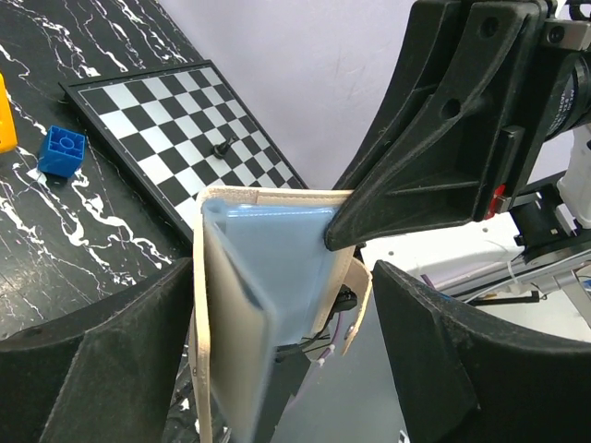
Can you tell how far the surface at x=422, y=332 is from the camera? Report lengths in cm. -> roughly 9.5 centimeters
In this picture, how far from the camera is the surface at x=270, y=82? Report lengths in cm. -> roughly 69.2 centimeters
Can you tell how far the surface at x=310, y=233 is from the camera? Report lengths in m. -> roughly 0.171 meters
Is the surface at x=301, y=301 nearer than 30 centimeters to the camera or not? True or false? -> true
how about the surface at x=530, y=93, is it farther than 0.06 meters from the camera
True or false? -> true
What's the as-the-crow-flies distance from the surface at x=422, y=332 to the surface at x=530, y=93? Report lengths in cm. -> roughly 13.1 centimeters
